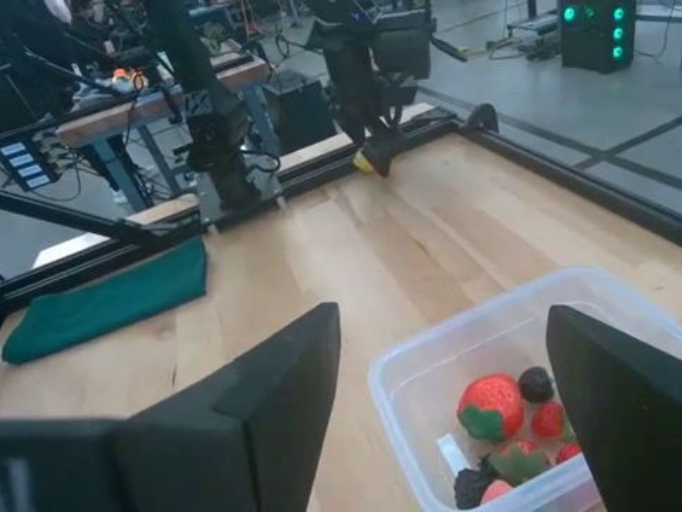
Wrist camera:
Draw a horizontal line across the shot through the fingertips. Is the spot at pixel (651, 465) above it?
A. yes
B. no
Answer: B
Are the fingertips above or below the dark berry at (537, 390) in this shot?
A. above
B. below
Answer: A
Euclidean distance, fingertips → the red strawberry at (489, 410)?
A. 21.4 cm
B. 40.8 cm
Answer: A
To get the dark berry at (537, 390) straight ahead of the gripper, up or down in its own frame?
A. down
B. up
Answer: A
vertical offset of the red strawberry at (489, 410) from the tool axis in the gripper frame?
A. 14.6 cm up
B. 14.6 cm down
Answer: B
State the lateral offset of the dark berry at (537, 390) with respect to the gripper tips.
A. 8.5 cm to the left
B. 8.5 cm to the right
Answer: B
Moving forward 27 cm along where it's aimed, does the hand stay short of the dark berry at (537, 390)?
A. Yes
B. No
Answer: B
